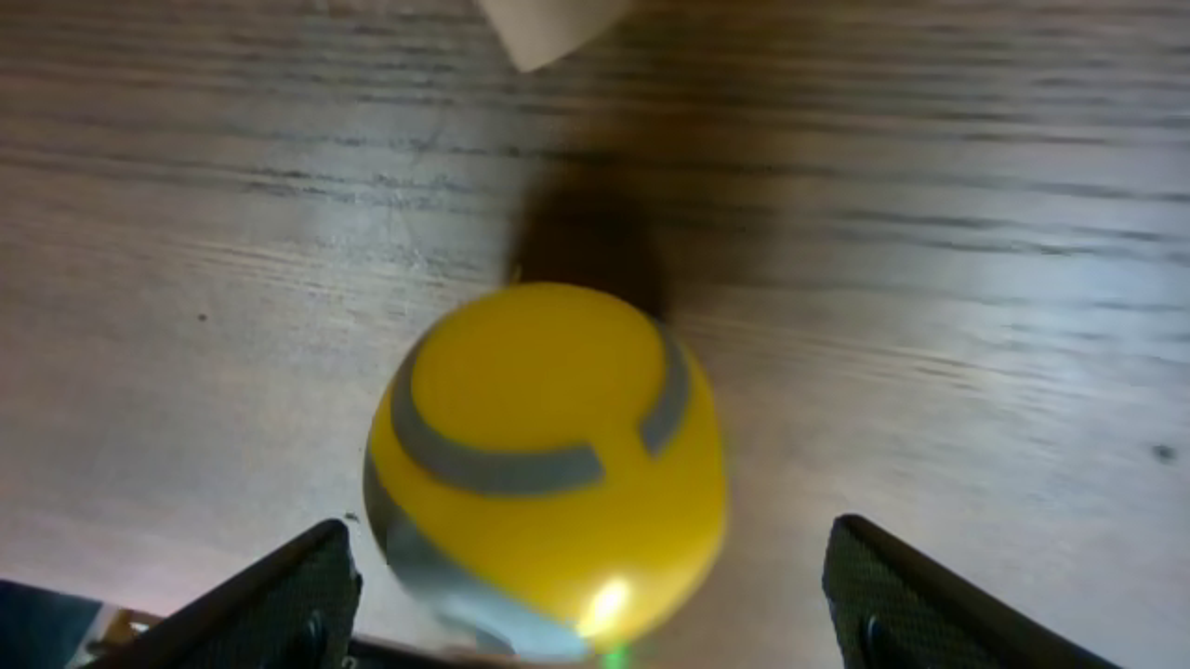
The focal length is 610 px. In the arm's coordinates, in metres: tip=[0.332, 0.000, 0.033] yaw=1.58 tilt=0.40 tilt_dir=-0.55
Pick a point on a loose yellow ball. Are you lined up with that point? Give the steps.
Loose yellow ball: at (549, 456)
Spot straight below the gripper: (637, 365)
Offset right in the picture ~ -0.005 m
Offset up in the picture ~ 0.028 m (measured in the arm's xy plane; from this camera angle, the point appears below the landing spot)
Picture right, in the arm's axes = (cos(yaw), sin(yaw)) = (cos(1.58), sin(1.58)) = (-0.009, 1.000)
Picture up, in the arm's axes = (-sin(yaw), cos(yaw)) = (-1.000, -0.009)
Move = offset right * picture right + offset up * picture up = -0.005 * (-0.009, 1.000) + 0.028 * (-1.000, -0.009) = (-0.028, -0.005) m
New position = tip + move = (0.332, 0.000) + (-0.028, -0.005) = (0.304, -0.005) m
Length of the move = sqrt((-0.028)**2 + (-0.005)**2) = 0.028 m
Lined up (within 0.02 m)? 0.028 >= 0.02, so no
